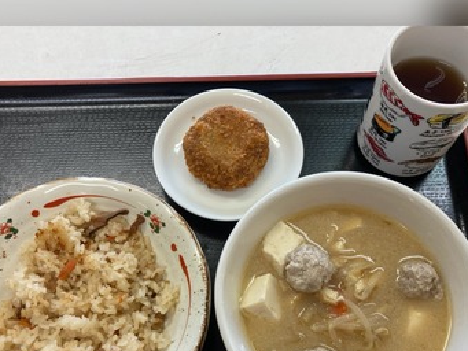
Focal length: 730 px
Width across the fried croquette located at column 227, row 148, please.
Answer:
6.4 cm.
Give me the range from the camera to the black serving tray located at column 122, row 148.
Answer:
58.1 cm.
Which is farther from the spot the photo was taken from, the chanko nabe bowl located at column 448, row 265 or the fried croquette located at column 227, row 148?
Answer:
The fried croquette.
